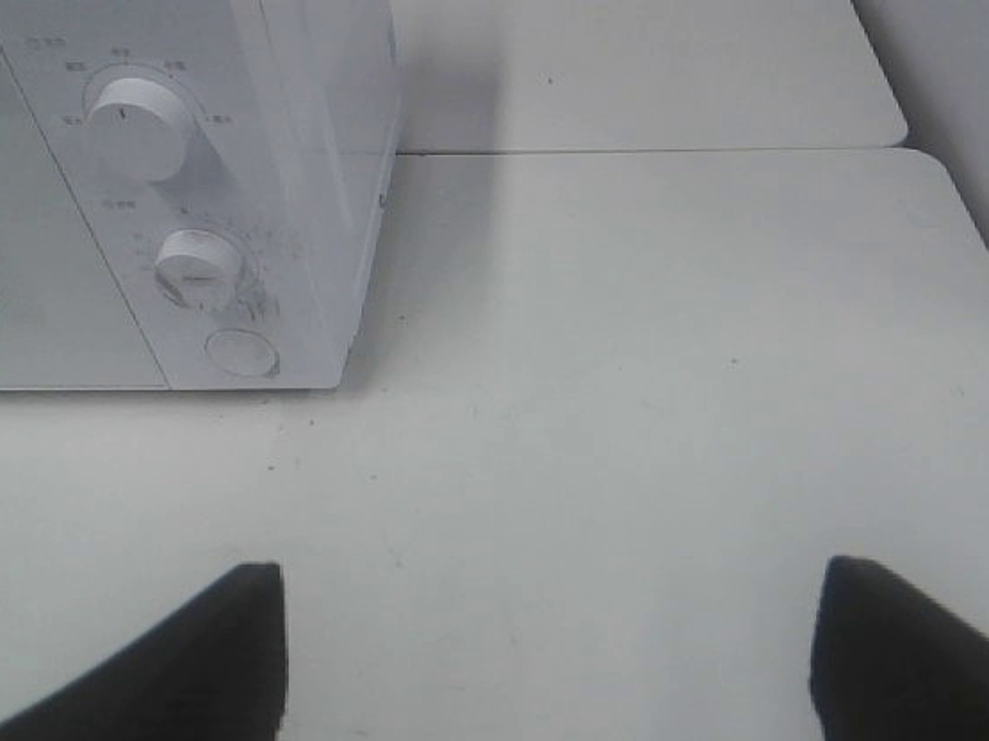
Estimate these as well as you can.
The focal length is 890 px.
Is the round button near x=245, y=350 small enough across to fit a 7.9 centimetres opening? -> yes
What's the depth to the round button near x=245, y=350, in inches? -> 18.2 inches
